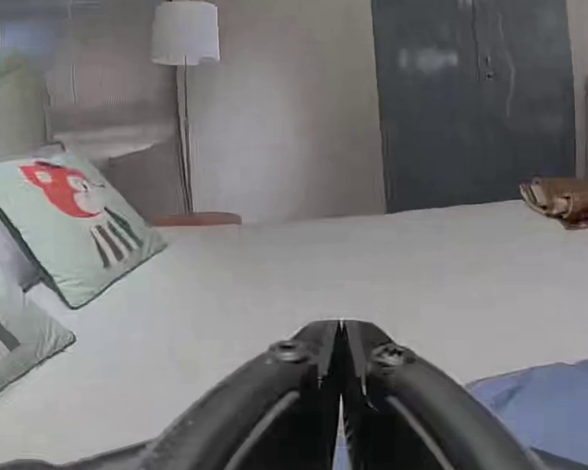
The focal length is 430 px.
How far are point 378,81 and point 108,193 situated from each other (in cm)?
211.6

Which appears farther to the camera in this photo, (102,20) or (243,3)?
(243,3)

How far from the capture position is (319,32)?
264.4 centimetres

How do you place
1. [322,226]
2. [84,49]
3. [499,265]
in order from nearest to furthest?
[499,265]
[322,226]
[84,49]

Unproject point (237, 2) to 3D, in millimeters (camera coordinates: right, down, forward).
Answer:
(-420, -1545, 2640)

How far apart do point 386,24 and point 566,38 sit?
1343 millimetres

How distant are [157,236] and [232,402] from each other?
1196 mm

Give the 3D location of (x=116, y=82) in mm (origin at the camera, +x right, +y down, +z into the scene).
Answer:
(-946, -748, 2067)

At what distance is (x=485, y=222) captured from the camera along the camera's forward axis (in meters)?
1.14

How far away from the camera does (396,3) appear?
2532mm

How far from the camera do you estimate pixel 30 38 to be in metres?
1.36

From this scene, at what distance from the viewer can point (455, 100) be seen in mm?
2691

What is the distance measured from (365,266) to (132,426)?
1.984 ft

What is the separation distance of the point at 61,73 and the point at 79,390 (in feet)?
4.88

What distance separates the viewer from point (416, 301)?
0.78 meters

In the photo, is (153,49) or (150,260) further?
(153,49)

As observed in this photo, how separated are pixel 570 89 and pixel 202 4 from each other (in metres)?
2.55

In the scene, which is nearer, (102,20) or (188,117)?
(102,20)

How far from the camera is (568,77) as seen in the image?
2532 millimetres

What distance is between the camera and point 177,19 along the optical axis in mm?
1956

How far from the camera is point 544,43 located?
2.48m

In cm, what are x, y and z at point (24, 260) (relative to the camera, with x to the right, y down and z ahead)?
(-63.7, 8.9, 92.5)

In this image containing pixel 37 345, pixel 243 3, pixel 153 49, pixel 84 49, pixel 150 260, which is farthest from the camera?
pixel 243 3
